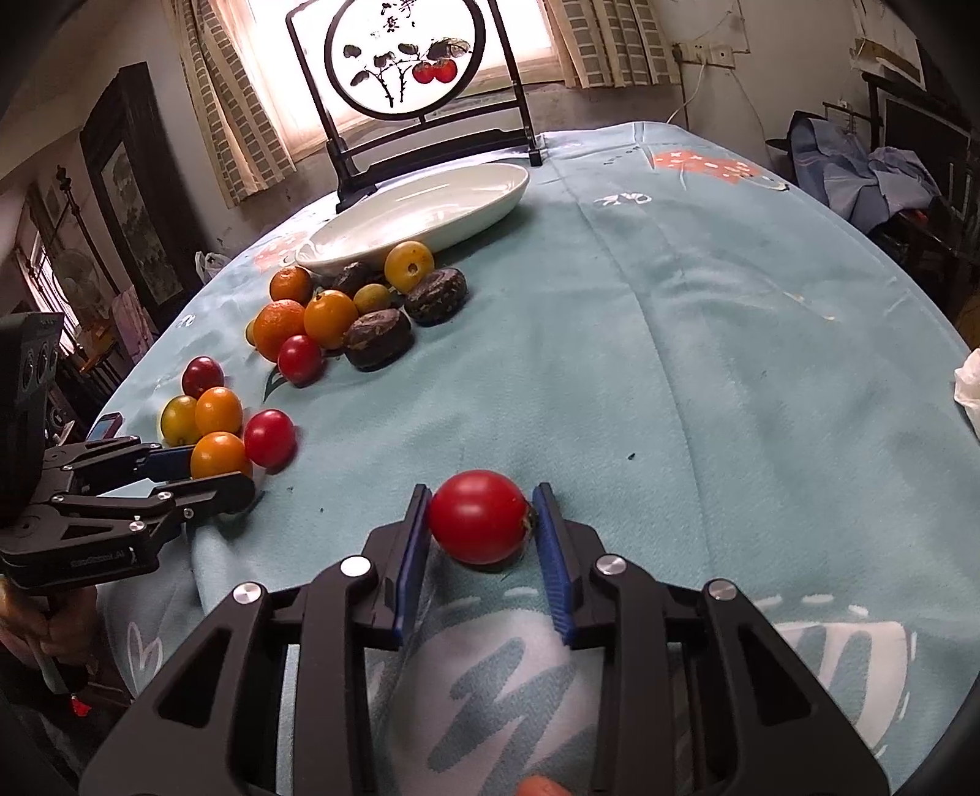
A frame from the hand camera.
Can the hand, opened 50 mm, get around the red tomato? yep
